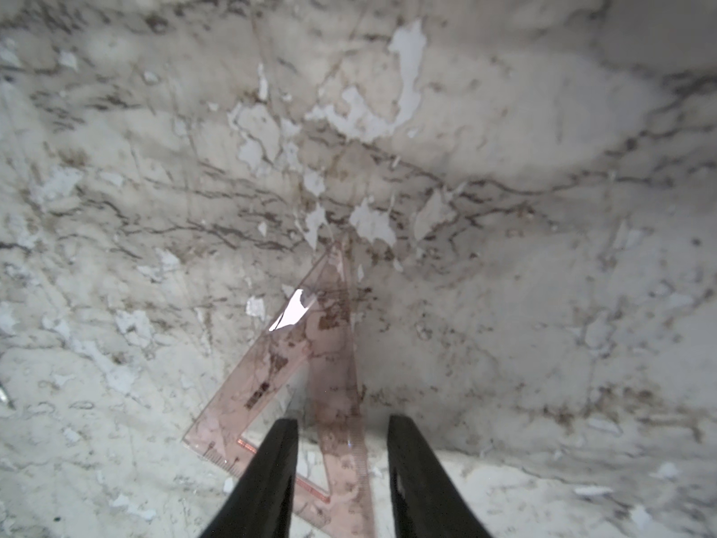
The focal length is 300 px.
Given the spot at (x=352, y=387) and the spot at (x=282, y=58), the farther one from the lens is the spot at (x=352, y=387).
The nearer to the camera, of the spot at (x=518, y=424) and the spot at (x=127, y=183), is the spot at (x=127, y=183).
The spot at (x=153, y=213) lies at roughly 7.5 centimeters from the camera.
